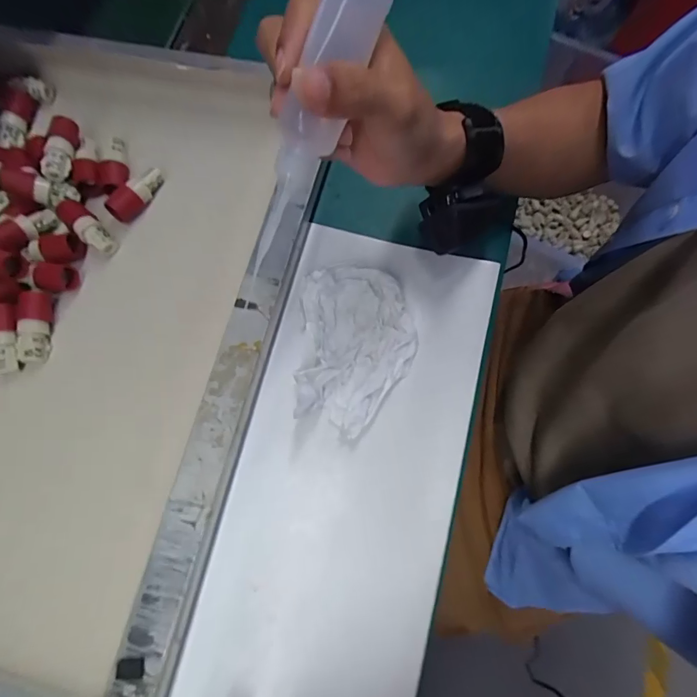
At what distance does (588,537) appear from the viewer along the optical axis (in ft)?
1.050

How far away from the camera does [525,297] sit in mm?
525

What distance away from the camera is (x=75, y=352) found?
0.338 meters

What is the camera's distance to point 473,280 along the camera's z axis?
34.8cm

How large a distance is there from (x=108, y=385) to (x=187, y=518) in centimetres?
14.9

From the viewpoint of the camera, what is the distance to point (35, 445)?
0.324m

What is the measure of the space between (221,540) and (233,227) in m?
0.270

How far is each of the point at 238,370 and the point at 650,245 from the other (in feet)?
1.015

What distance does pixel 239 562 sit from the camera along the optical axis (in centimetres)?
29.4

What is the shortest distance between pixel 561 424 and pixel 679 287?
145 mm

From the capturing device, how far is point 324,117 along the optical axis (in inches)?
7.77

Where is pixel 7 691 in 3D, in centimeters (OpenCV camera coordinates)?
(-21.2, 21.2, 25.8)

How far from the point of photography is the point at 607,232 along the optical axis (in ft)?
3.410

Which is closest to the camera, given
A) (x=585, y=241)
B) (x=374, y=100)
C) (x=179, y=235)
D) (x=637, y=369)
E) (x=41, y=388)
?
(x=374, y=100)

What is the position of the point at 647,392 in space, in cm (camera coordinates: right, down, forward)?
(20.0, 2.9, 27.9)

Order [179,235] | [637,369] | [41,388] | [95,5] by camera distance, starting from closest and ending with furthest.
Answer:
1. [637,369]
2. [41,388]
3. [179,235]
4. [95,5]

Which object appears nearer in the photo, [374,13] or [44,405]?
[374,13]

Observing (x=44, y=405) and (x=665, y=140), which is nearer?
(x=665, y=140)

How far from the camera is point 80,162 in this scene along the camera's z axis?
1.144ft

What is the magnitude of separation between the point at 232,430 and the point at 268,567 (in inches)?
4.09

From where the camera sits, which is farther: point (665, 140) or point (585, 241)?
point (585, 241)

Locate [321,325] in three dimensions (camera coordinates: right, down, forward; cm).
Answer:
(-2.1, -1.8, 32.4)

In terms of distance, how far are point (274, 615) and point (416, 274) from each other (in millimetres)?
280
